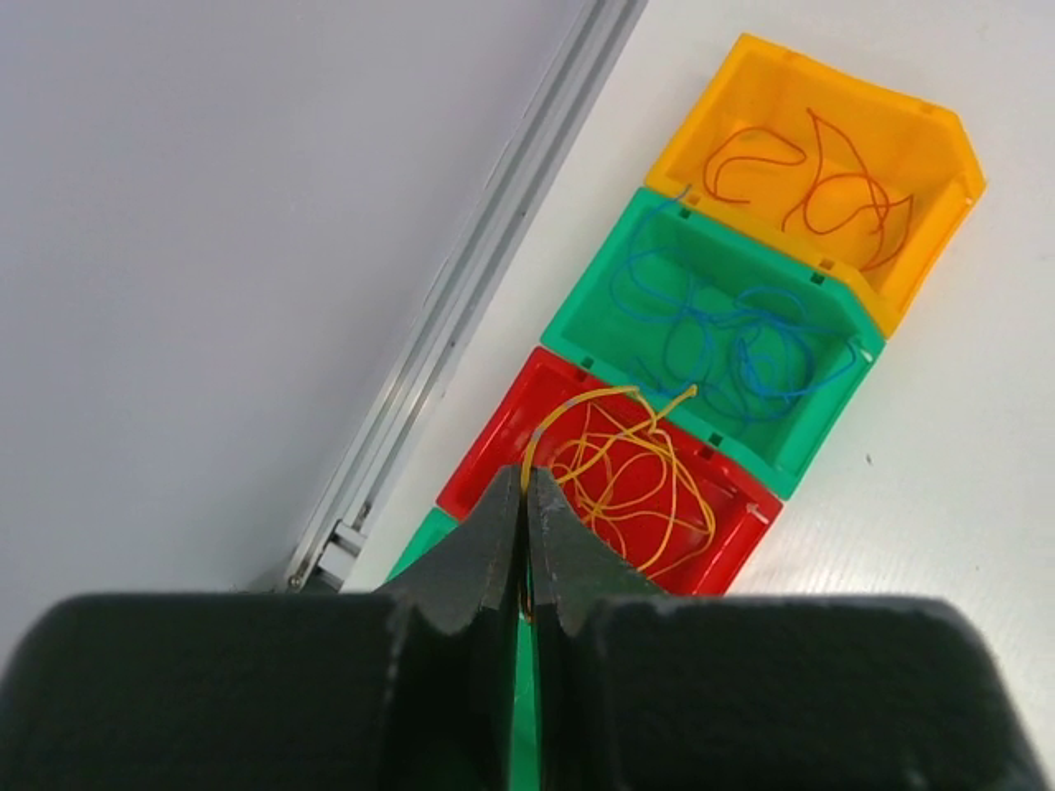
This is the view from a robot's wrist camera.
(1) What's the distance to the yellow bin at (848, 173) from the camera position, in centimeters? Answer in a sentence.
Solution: The camera is separated from the yellow bin at (848, 173) by 44.7 cm.
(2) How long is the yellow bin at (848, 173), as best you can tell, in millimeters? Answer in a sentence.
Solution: The longest measurement of the yellow bin at (848, 173) is around 182 mm.
